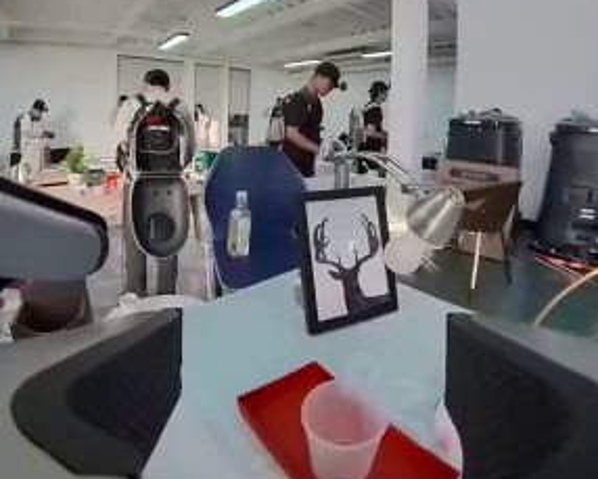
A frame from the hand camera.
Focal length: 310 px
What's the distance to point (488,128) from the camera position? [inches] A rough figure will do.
Somewhere near 79 inches.
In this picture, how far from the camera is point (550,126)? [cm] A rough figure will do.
Roughly 205 centimetres.
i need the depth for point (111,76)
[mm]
Approximately 4477 millimetres.
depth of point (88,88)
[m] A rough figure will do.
Around 4.37 metres.
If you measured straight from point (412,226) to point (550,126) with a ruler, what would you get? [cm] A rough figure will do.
Looks like 273 centimetres.
